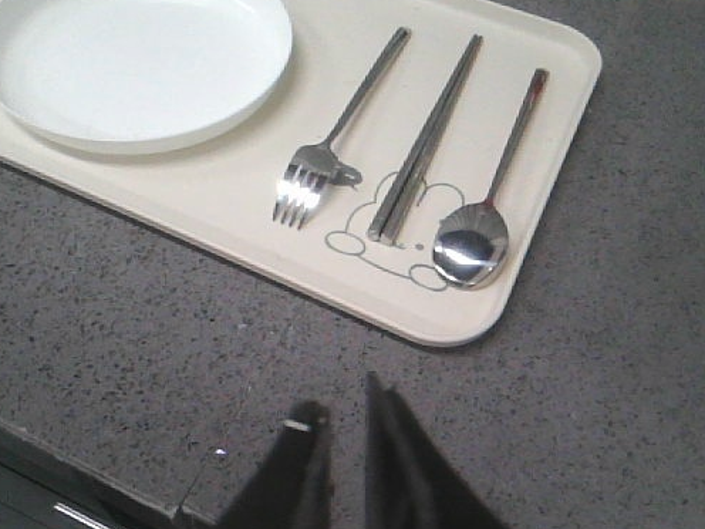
Please give distance of the point at x=68, y=407 from the point at x=596, y=418. Answer in mm.
Answer: 231 millimetres.
For this image, determine the depth of the point at x=429, y=211. Answer in mm.
Answer: 380 millimetres.
What's the camera depth reading for the point at x=596, y=418 in mm?
Answer: 316 millimetres.
The point at x=468, y=398 — depth in mm?
Answer: 317 millimetres.
Depth to the point at x=445, y=141, please. Answer in mm.
Answer: 411 millimetres.
